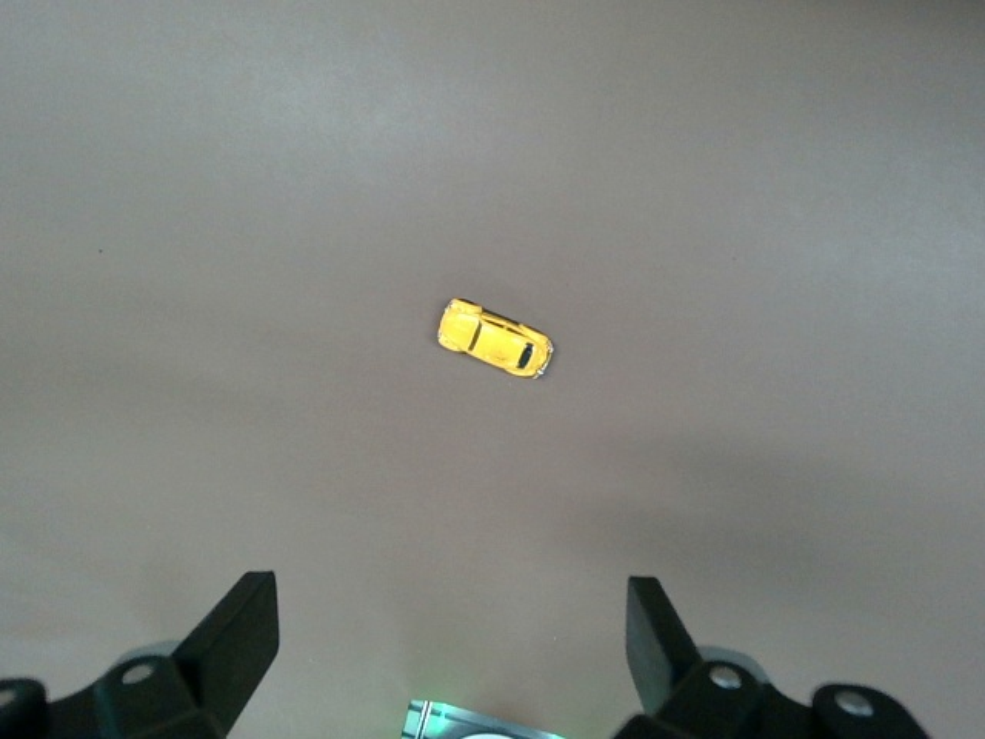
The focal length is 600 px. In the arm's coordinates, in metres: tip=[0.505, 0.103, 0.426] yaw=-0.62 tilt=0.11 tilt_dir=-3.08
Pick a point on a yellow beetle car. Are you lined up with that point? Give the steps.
Yellow beetle car: pixel (508, 345)
Where the gripper would land: (515, 357)
Gap right in the image: about -0.006 m
Gap up in the image: about 0.012 m
Image right, in the arm's axes = (cos(yaw), sin(yaw)) = (cos(-0.62), sin(-0.62)) = (0.814, -0.581)
Image up, in the arm's axes = (-sin(yaw), cos(yaw)) = (0.581, 0.814)
Move = gap right * image right + gap up * image up = -0.006 * (0.814, -0.581) + 0.012 * (0.581, 0.814) = (0.002, 0.013) m
New position = tip + move = (0.505, 0.103) + (0.002, 0.013) = (0.507, 0.116) m
Length of the move = sqrt(0.002^2 + 0.013^2) = 0.013 m
Lined up (within 0.02 m)? 0.013 < 0.02, so yes
